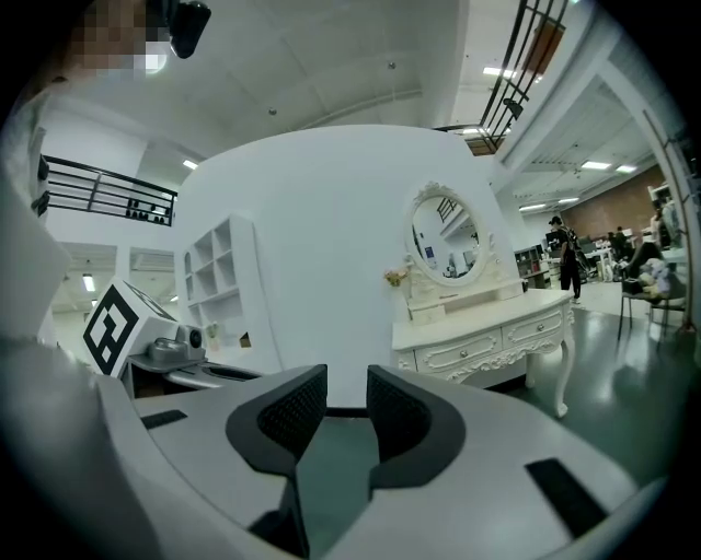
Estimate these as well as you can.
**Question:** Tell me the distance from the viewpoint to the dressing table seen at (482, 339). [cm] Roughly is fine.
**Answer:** 57

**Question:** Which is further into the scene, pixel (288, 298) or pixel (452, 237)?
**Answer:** pixel (288, 298)

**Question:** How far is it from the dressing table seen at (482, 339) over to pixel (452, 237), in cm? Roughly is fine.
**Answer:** 72

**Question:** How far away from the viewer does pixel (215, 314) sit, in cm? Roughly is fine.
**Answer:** 140

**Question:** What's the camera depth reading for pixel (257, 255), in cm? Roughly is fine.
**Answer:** 138

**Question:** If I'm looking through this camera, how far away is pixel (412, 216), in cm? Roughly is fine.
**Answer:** 102

